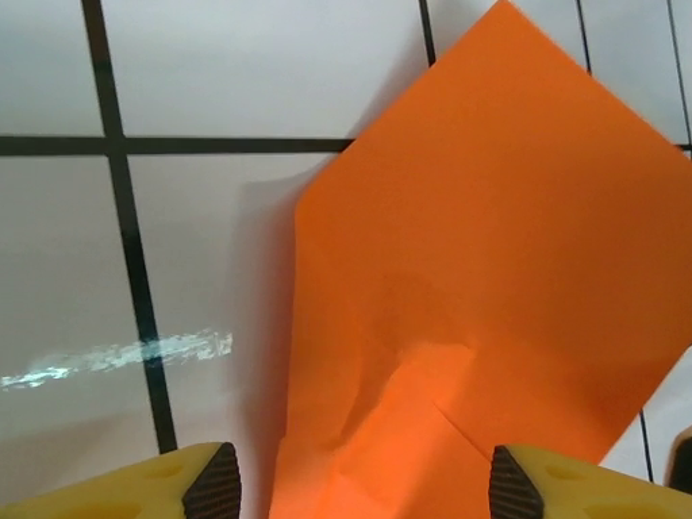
Prompt: Which is closest to the camera between point <123, 339> and point <469, 129>?
Response: Point <123, 339>, by the look of it.

Prompt: depth from camera for point <77, 461>
In cm, please.
Response: Maybe 10.0 cm.

Prompt: Can you tell how far point <110, 96> is from the camera, in cm?
Response: The depth is 11.1 cm.

Prompt: Is the camera more than 5 cm away from point <172, 242>? True or false?
Response: True.

Prompt: Does point <133, 458> lie farther from the camera than point <346, 162>? True or false?
Response: False.

